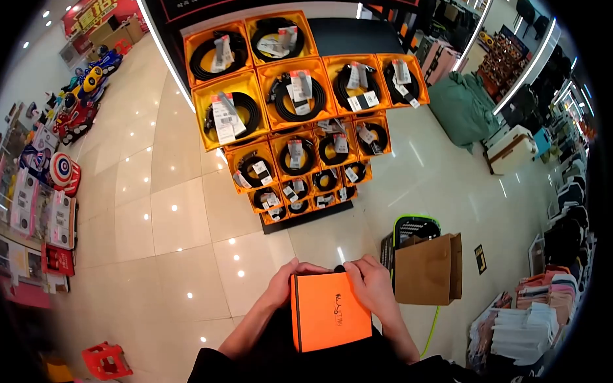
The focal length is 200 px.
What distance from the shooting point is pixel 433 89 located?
1.666m

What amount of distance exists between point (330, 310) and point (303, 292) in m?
0.062

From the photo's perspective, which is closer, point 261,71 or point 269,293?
point 269,293

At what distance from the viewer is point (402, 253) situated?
0.868m

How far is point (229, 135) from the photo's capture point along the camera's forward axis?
1.299 feet

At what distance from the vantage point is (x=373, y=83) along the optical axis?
0.435 meters

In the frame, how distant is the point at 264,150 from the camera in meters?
0.655

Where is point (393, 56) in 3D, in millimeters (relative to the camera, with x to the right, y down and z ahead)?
(240, -356, 415)

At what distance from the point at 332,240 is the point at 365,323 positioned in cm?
100.6

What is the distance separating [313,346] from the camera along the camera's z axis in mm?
276

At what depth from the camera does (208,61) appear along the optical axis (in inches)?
14.55

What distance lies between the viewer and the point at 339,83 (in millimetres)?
418

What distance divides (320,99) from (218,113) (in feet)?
0.743

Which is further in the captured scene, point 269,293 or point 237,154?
point 237,154

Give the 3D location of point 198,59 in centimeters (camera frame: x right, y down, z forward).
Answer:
(-23.9, -30.0, 33.5)

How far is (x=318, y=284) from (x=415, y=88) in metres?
0.548

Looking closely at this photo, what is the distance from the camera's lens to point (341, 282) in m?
0.342

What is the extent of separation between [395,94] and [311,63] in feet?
0.760

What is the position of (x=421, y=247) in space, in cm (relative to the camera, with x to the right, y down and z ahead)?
(49.5, 24.0, 74.2)

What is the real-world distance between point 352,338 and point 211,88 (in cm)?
58.3
